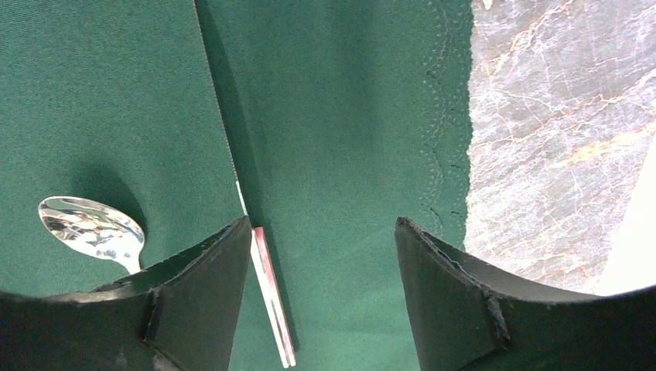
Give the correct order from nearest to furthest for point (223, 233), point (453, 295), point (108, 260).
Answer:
point (453, 295)
point (223, 233)
point (108, 260)

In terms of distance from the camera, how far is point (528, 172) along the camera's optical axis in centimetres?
20.6

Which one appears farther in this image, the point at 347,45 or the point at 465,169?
the point at 465,169

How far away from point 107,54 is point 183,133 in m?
0.042

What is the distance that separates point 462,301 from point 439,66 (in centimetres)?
12.3

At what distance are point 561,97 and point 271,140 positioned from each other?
0.162m

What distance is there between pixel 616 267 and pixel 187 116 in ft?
1.093

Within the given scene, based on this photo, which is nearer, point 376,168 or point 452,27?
point 452,27

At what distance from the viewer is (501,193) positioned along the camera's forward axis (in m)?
0.209

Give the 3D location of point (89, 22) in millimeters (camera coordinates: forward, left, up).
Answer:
(129, 92, 64)

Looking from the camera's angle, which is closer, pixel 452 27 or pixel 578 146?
pixel 452 27

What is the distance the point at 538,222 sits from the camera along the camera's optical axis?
227 millimetres

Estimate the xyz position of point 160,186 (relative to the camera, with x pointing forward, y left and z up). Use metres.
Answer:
(0.165, 0.082, 0.000)

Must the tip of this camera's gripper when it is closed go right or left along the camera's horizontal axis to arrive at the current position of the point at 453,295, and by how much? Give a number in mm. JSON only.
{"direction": "right", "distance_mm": 33}

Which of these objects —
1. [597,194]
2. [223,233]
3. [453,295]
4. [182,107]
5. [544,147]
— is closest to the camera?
[453,295]

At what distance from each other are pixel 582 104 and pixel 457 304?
17.8 centimetres

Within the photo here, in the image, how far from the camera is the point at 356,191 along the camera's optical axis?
0.611 feet

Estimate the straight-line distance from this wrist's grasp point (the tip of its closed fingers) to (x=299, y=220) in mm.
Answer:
41

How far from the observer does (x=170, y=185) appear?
165mm

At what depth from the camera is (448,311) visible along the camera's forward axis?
0.085 meters

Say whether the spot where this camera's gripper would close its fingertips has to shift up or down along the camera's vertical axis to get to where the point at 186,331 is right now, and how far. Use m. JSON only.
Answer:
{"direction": "down", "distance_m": 0.018}

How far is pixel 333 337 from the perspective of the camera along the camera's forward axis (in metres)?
0.239

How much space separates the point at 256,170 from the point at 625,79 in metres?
0.212

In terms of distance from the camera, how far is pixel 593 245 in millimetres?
250

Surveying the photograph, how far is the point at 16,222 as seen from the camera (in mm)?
160

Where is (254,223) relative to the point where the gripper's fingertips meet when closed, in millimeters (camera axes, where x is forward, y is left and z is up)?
(35, 38, -4)

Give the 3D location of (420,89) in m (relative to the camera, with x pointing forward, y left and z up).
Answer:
(0.166, -0.047, 0.048)
